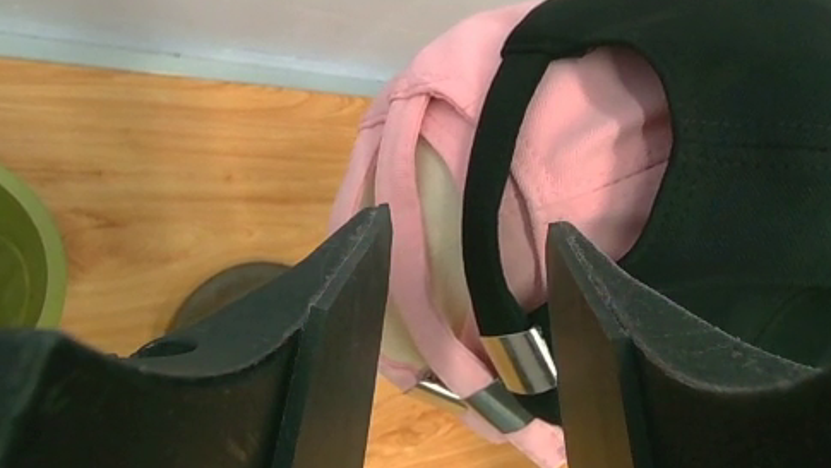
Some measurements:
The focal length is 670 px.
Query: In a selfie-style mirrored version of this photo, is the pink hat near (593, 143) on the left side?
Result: yes
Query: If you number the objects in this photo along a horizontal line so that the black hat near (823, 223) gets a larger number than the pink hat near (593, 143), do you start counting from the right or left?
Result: left
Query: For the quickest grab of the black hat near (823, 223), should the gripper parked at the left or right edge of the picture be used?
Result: right
